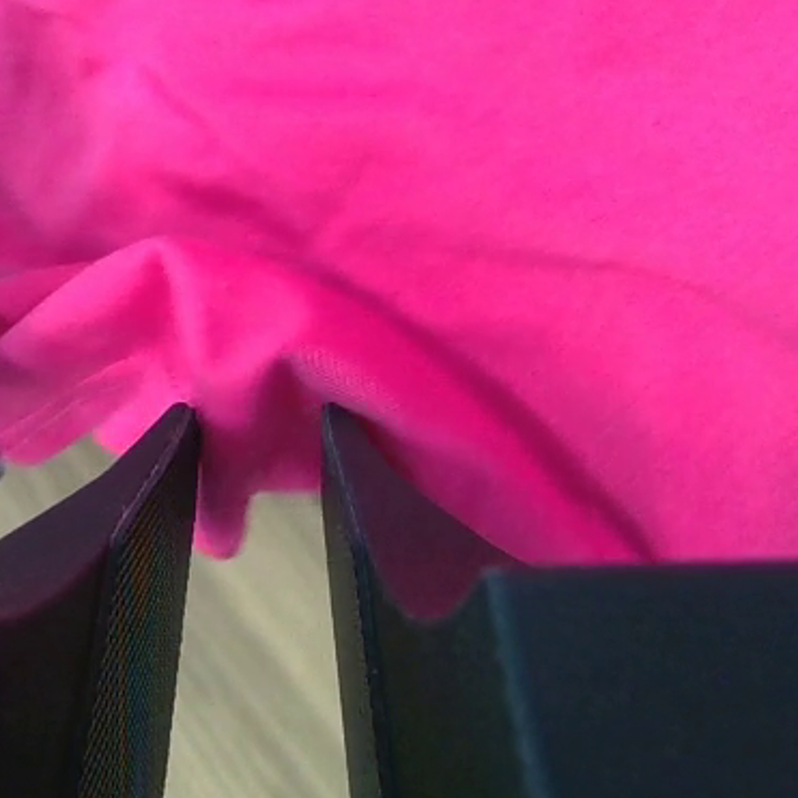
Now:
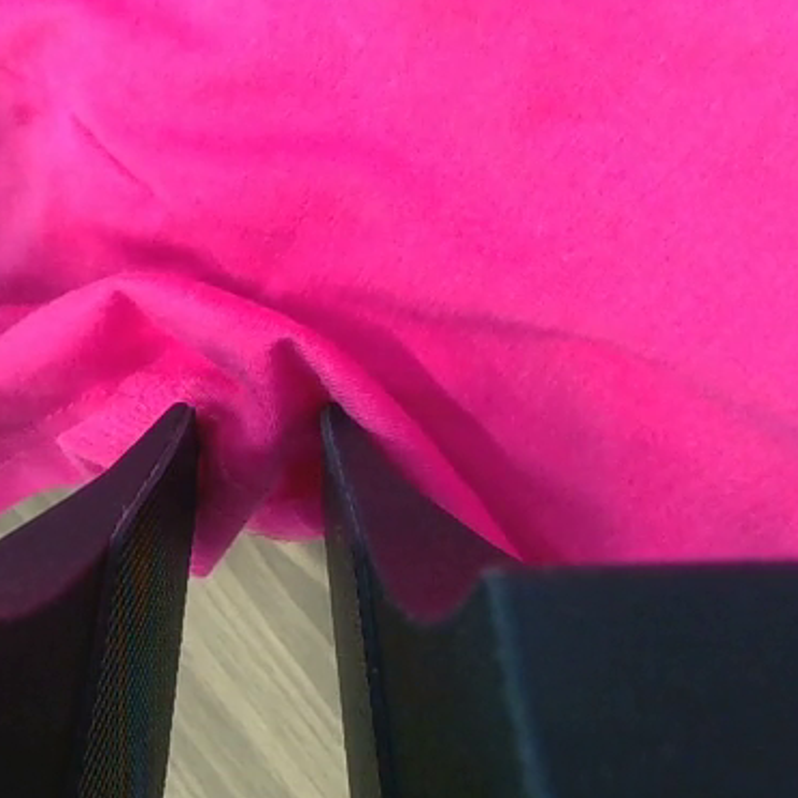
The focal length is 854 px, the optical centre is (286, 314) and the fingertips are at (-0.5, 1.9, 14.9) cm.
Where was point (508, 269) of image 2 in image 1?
[563, 206]
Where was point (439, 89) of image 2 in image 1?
[502, 38]
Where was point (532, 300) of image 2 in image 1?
[585, 234]
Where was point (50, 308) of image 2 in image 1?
[96, 268]
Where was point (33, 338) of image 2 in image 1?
[82, 296]
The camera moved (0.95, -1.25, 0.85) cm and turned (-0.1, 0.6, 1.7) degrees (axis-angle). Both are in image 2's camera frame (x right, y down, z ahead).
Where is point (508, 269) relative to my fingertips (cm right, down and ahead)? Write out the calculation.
Match in image 1: (563, 206)
Lens distortion: small
With the camera's turn undone = (563, 206) rotated by (0.1, -0.6, -1.7) degrees = (550, 197)
Parallax in y = 197 - 269 = -72 px
Pixels from centre = 197 - 314 = -117 px
Depth = (focal length * move down - pixels from centre * move ahead) / parallax = (854 * (-1.25) - (-117) * 0.85) / (-72) = (-1067.5 - (-99.45)) / (-72) = -968.05 / (-72) = 13.4 cm
Right of the camera = (x - centre x) * depth / focal length = (508 - 286) * 13.4 / 854 = 3.5 cm
Down from the camera = (y - centre y) * depth / focal length = (269 - 314) * 13.4 / 854 = -0.7 cm
Offset = (right, down, depth) - fingertips = (3.5, -0.7, 13.4) - (-0.5, 1.9, 14.9) = (4.0, -2.6, -1.5) cm
Is that point where the fingertips would close? no
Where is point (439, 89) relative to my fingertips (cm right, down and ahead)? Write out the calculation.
Match in image 1: (502, 38)
Lens distortion: small
With the camera's turn undone = (502, 38) rotated by (0.1, -0.6, -1.7) degrees = (484, 31)
Parallax in y = 31 - 89 = -58 px
Pixels from centre = 31 - 314 = -283 px
Depth = (focal length * move down - pixels from centre * move ahead) / parallax = (854 * (-1.25) - (-283) * 0.85) / (-58) = (-1067.5 - (-240.55)) / (-58) = -826.95 / (-58) = 14.3 cm
Right of the camera = (x - centre x) * depth / focal length = (439 - 286) * 14.3 / 854 = 2.6 cm
Down from the camera = (y - centre y) * depth / focal length = (89 - 314) * 14.3 / 854 = -3.8 cm
Offset = (right, down, depth) - fingertips = (2.6, -3.8, 14.3) - (-0.5, 1.9, 14.9) = (3.1, -5.7, -0.6) cm
Is that point where the fingertips would close? no
